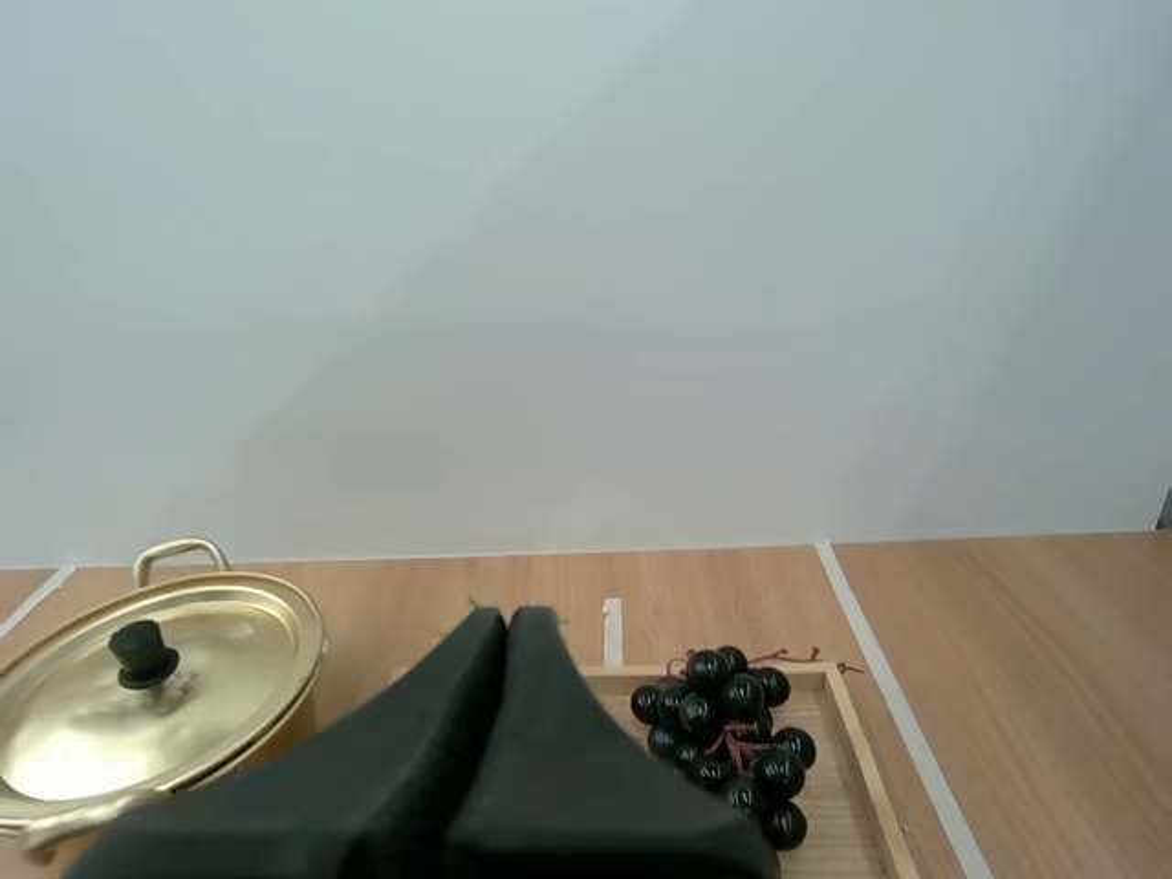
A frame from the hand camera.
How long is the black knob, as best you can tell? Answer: 3.3 centimetres end to end.
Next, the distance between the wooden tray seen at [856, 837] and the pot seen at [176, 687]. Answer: 34.1 centimetres or so.
